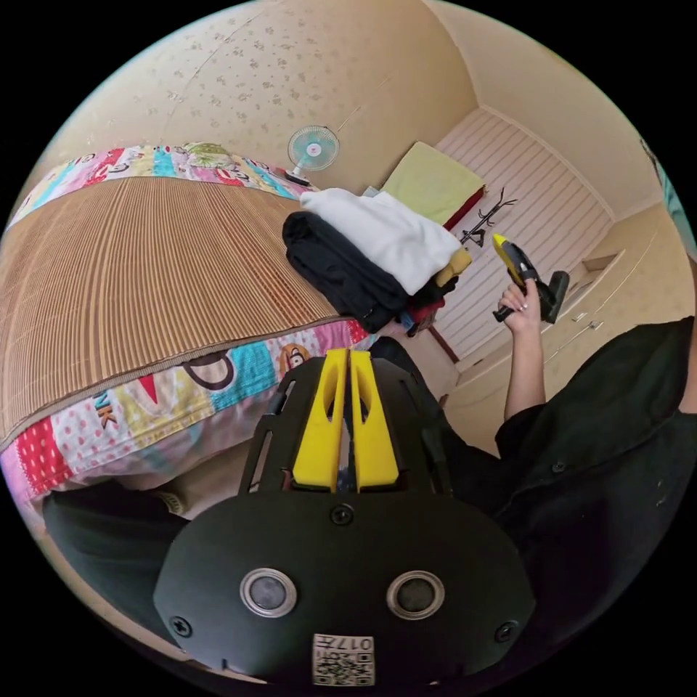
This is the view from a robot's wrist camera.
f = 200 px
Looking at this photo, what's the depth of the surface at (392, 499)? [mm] Estimated at 50 mm.
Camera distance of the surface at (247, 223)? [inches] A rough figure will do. Around 28 in.
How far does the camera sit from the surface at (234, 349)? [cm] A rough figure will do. It's about 40 cm away.
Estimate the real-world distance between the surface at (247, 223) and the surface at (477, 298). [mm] Looks like 3602 mm.
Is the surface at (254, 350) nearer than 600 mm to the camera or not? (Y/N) Y.
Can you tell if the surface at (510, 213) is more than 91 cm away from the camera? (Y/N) Y.
